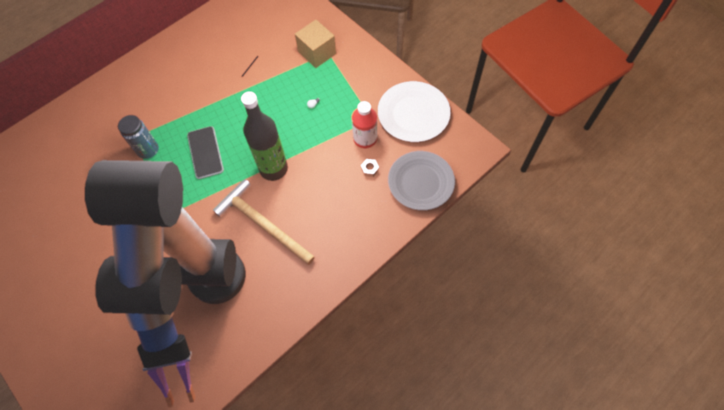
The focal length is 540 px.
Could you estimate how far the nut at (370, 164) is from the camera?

Looks like 1.39 m.

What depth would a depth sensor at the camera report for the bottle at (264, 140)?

It's roughly 1.21 m from the lens.

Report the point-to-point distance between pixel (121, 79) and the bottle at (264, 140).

Somewhere around 0.60 m.

